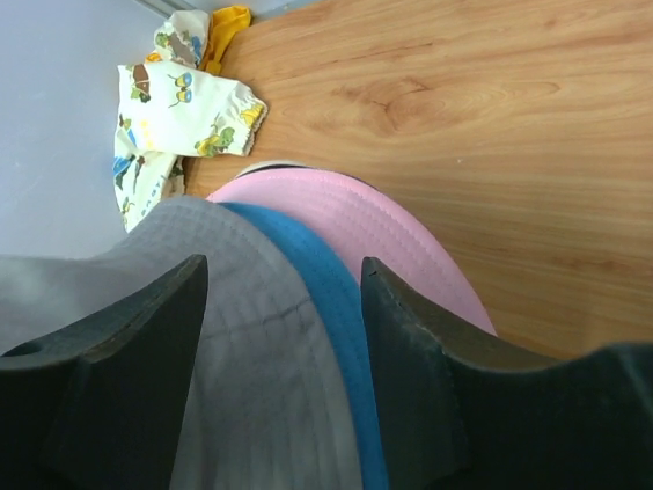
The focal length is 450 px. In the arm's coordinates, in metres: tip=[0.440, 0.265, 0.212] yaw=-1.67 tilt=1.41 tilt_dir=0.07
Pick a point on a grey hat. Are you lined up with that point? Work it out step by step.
Grey hat: at (268, 417)
Spot straight below the gripper: (357, 291)
Offset right in the image ≈ -0.016 m
Offset up in the image ≈ -0.045 m
Image right, in the arm's axes = (cos(yaw), sin(yaw)) = (cos(-1.67), sin(-1.67)) = (-0.099, -0.995)
Image up, in the arm's axes = (-sin(yaw), cos(yaw)) = (0.995, -0.099)
Move = offset right · image right + offset up · image up = -0.016 · (-0.099, -0.995) + (-0.045) · (0.995, -0.099) = (-0.043, 0.020) m
New position = tip + move = (0.440, 0.265) + (-0.043, 0.020) = (0.397, 0.285) m
Distance to move = √((-0.043)² + 0.020²) = 0.047 m
Lined up (within 0.02 m)? 0.047 ≥ 0.02, so no
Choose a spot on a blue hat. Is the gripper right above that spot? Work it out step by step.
Blue hat: at (332, 287)
Spot straight below the gripper: (357, 291)
Offset right in the image ≈ -0.009 m
Offset up in the image ≈ 0.002 m
Image right, in the arm's axes = (cos(yaw), sin(yaw)) = (cos(-1.67), sin(-1.67)) = (-0.099, -0.995)
Image up, in the arm's axes = (-sin(yaw), cos(yaw)) = (0.995, -0.099)
Move = offset right · image right + offset up · image up = -0.009 · (-0.099, -0.995) + 0.002 · (0.995, -0.099) = (0.003, 0.009) m
New position = tip + move = (0.440, 0.265) + (0.003, 0.009) = (0.443, 0.274) m
Distance to move = √(0.003² + 0.009²) = 0.009 m
Lined up (within 0.02 m)? 0.009 < 0.02, so yes
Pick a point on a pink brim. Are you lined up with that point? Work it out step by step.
Pink brim: at (350, 214)
Spot straight below the gripper: (357, 291)
Offset right in the image ≈ -0.012 m
Offset up in the image ≈ 0.040 m
Image right, in the arm's axes = (cos(yaw), sin(yaw)) = (cos(-1.67), sin(-1.67)) = (-0.099, -0.995)
Image up, in the arm's axes = (-sin(yaw), cos(yaw)) = (0.995, -0.099)
Move = offset right · image right + offset up · image up = -0.012 · (-0.099, -0.995) + 0.040 · (0.995, -0.099) = (0.041, 0.008) m
New position = tip + move = (0.440, 0.265) + (0.041, 0.008) = (0.481, 0.273) m
Distance to move = √(0.041² + 0.008²) = 0.042 m
Lined up (within 0.02 m)? 0.042 ≥ 0.02, so no
